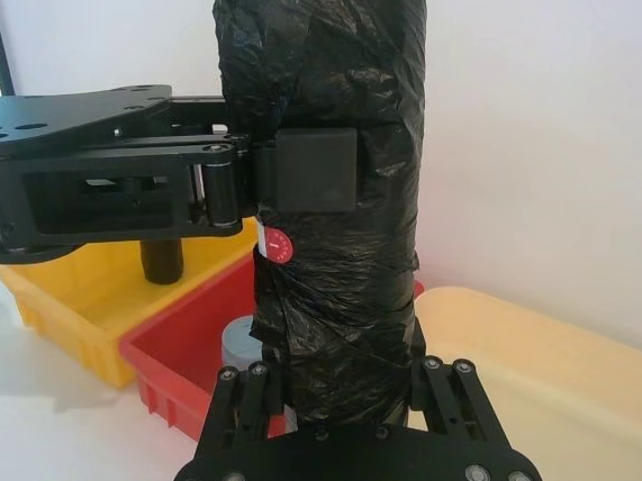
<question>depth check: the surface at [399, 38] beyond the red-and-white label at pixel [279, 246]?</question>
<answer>no</answer>
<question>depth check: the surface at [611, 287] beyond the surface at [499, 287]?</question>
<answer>no</answer>
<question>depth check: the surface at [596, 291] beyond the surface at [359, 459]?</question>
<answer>yes</answer>
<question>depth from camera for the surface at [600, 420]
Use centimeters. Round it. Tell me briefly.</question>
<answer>Approximately 36 centimetres.</answer>
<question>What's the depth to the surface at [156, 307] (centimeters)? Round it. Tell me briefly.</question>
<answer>Approximately 38 centimetres.</answer>
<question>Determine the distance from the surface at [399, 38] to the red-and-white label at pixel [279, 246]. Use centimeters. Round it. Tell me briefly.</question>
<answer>6 centimetres or so.</answer>
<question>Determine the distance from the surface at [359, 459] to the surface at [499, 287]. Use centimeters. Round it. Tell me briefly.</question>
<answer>Estimated: 36 centimetres.</answer>
